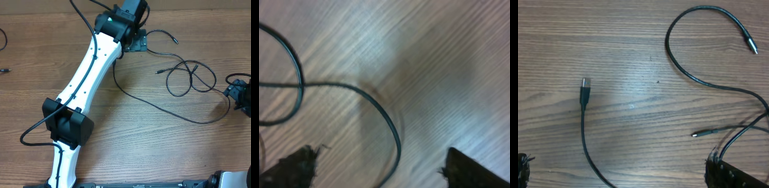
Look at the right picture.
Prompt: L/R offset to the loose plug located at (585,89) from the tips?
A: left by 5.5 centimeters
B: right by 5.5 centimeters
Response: A

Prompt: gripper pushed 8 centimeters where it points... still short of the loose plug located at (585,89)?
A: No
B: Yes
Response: B

